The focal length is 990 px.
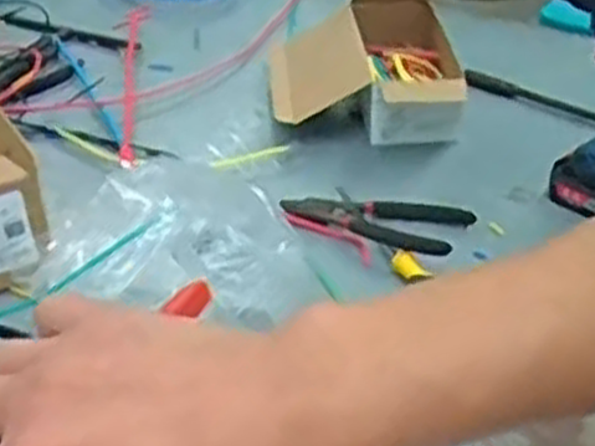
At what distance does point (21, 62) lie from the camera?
100.8 centimetres

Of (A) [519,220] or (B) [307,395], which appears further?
(A) [519,220]

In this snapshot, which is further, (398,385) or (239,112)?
(239,112)

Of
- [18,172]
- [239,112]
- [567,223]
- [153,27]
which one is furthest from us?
[153,27]

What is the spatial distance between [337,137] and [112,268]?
1.043 ft

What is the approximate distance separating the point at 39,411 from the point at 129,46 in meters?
0.761

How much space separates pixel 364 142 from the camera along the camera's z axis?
0.921m

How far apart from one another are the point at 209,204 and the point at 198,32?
441 millimetres

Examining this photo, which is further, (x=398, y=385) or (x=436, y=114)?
(x=436, y=114)

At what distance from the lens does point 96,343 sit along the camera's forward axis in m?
0.353

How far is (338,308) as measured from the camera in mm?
337

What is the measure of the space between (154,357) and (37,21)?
0.816 m

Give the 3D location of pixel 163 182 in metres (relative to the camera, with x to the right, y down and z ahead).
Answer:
(-0.096, -0.029, 0.712)

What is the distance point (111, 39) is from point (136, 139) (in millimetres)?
215

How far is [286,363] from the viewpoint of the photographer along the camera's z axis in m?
0.330

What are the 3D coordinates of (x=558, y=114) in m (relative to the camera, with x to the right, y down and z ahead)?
(0.256, -0.106, 0.957)

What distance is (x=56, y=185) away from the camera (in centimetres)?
89.2

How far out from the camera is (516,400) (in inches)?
12.78

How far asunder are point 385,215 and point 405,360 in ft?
1.646

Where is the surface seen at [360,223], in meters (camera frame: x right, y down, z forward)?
(0.051, 0.000, 0.791)

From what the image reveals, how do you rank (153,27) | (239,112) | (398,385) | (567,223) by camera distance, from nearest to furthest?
(398,385)
(567,223)
(239,112)
(153,27)

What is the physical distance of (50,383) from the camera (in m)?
0.347

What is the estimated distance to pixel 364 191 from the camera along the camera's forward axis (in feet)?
2.840
